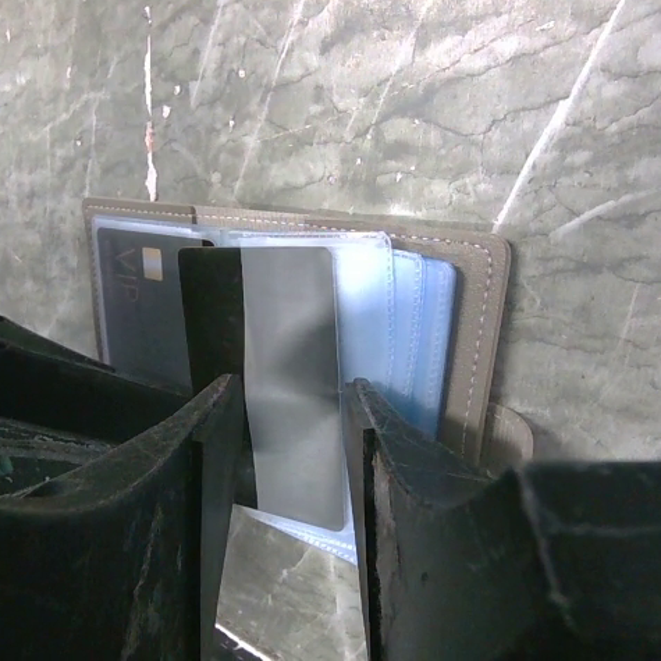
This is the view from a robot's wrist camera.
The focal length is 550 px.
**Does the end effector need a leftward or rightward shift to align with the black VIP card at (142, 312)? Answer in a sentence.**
With respect to the fingers, the black VIP card at (142, 312) is located on the left.

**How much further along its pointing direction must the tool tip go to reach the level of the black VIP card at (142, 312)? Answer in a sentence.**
The approach depth from the fingertips to the black VIP card at (142, 312) is about 43 mm.

